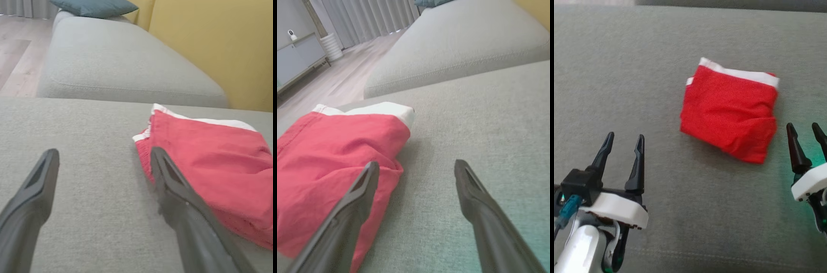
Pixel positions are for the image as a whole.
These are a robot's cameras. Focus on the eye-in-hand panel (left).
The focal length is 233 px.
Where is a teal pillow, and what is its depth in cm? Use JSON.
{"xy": [91, 2], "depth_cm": 152.4}
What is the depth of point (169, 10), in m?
1.233
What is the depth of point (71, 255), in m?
0.186
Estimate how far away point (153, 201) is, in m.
0.237
